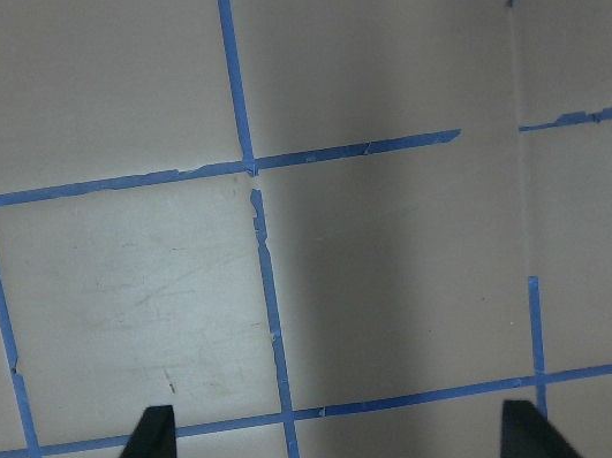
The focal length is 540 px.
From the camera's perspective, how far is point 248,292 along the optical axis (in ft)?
1.599

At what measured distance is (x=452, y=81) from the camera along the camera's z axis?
460 millimetres

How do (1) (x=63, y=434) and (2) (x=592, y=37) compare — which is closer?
(2) (x=592, y=37)

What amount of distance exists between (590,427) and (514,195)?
0.248 meters

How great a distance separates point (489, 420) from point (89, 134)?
0.453 meters

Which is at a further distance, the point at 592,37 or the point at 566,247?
the point at 566,247

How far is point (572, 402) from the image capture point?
52.6 cm

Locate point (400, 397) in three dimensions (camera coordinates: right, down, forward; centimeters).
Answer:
(8.9, 16.0, 51.5)

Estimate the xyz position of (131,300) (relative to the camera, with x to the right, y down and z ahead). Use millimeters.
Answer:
(-156, 65, 483)

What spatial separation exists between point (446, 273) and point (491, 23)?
219 millimetres

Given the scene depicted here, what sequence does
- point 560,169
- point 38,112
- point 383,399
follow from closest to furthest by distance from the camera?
1. point 38,112
2. point 560,169
3. point 383,399

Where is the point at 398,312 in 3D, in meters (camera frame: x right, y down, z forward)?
(0.085, 0.077, 0.499)

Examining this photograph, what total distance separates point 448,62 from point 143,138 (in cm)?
26.7

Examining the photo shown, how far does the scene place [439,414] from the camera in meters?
0.521

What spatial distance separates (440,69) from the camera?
0.457 metres

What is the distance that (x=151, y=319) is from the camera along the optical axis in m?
0.488

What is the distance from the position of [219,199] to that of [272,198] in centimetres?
4.6

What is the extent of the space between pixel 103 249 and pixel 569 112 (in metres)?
0.426

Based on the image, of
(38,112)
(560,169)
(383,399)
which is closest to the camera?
(38,112)

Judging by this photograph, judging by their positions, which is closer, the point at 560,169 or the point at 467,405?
the point at 560,169

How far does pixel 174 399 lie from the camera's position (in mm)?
503

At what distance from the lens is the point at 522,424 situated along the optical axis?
0.409ft

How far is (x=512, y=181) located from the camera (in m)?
0.480
